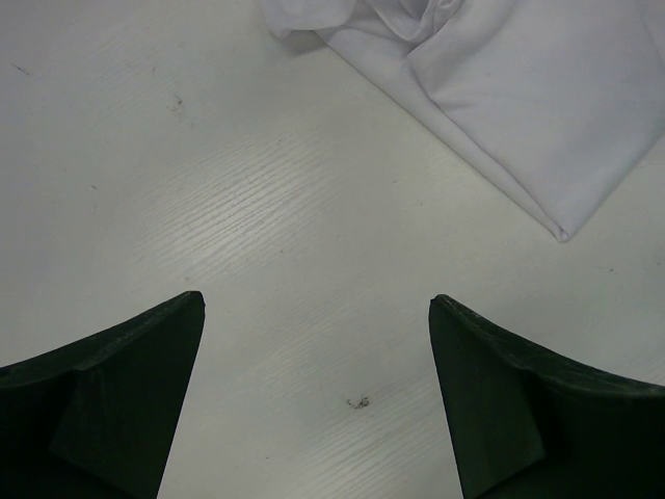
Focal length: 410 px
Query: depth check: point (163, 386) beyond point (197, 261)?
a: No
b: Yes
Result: a
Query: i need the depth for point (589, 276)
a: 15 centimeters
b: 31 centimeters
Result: b
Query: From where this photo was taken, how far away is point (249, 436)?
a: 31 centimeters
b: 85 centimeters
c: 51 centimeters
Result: a
